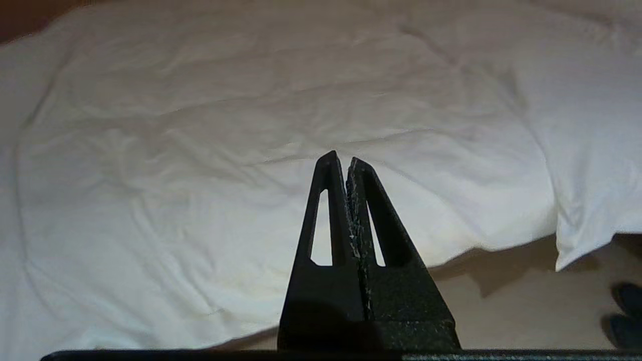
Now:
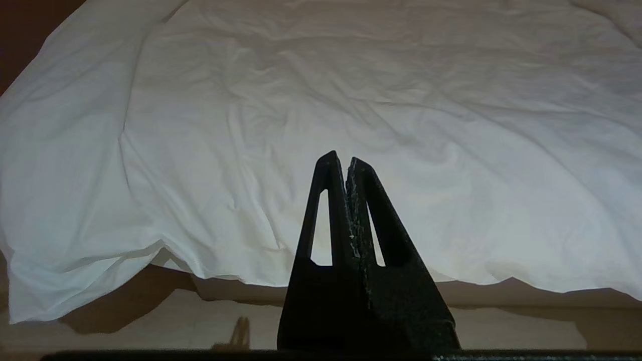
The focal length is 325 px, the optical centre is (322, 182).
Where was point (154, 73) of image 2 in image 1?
[42, 188]
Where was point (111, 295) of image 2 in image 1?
out of view
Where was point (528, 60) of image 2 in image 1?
[374, 91]
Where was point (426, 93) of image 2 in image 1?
[301, 143]
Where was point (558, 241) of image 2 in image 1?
[425, 231]
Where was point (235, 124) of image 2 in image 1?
[142, 218]
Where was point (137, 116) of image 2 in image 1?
[38, 238]
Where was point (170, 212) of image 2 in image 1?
[100, 317]
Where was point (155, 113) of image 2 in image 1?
[57, 230]
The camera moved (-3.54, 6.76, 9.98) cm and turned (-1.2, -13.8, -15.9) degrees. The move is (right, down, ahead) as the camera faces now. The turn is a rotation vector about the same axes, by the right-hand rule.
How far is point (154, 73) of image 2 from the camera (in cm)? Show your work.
Same point in image 1: (42, 188)
Lens distortion: small
Corrected for the turn = (42, 188) rotated by (1.2, 13.8, 15.9) degrees = (164, 125)
Disparity in y = 125 - 73 = 52 px
Pixels from centre = 125 - 182 = -57 px
Depth = (focal length * move down - pixels from centre * move ahead) / disparity = (325 * 6.76 - (-57) * 9.98) / 52 = (2197 - (-568.86)) / 52 = 2765.86 / 52 = 53.2 cm
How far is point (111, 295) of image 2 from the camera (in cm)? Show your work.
Same point in image 1: out of view, so can't triangulate
Estimated depth ≈ 86.2 cm
